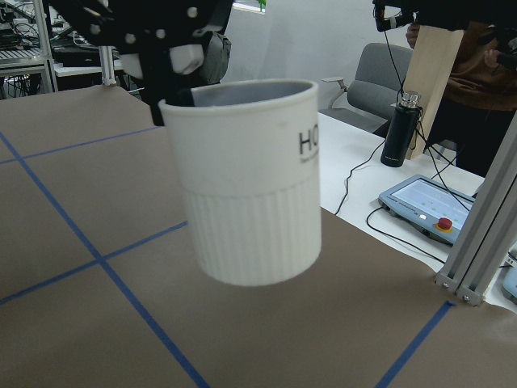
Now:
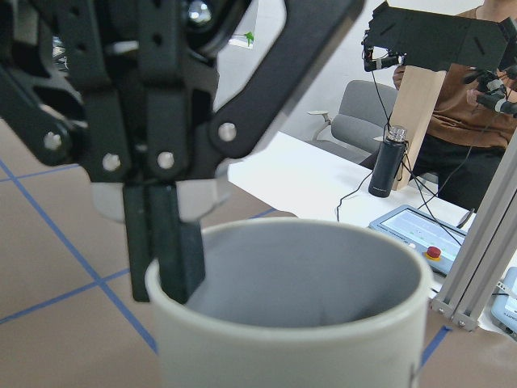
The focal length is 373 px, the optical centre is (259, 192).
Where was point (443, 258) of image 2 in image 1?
[454, 229]
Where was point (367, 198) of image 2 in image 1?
[379, 168]
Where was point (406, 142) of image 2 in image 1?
[420, 109]
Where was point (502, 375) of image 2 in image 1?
[506, 351]
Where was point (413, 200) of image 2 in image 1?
[427, 169]
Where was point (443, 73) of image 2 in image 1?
[461, 32]
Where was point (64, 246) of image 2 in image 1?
[66, 226]
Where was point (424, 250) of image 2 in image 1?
[435, 222]
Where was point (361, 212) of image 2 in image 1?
[372, 183]
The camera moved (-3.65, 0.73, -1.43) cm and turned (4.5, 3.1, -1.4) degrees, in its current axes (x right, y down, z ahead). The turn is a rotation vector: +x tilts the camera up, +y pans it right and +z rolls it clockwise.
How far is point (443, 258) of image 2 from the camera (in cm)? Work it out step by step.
Same point in image 1: (454, 229)
Lens distortion: small
Corrected for the turn = (454, 229) rotated by (-4.5, -3.1, 1.4) degrees = (430, 262)
Shift in x = 430 - 443 = -13 px
Pixels from centre = 430 - 259 = 171 px
Depth = (focal length × move right - pixels from centre × move ahead) / shift = (373 × (-3.65) - 171 × (-1.43)) / (-13) = (-1361.45 - (-244.53)) / (-13) = -1116.92 / (-13) = 85.9 cm
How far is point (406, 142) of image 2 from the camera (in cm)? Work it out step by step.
Same point in image 1: (420, 109)
Lens distortion: small
Corrected for the turn = (420, 109) rotated by (-4.5, -3.1, 1.4) degrees = (396, 144)
Shift in x = 396 - 406 = -10 px
Pixels from centre = 396 - 259 = 137 px
Depth = (focal length × move right - pixels from centre × move ahead) / shift = (373 × (-3.65) - 137 × (-1.43)) / (-10) = (-1361.45 - (-195.91)) / (-10) = -1165.54 / (-10) = 116.6 cm
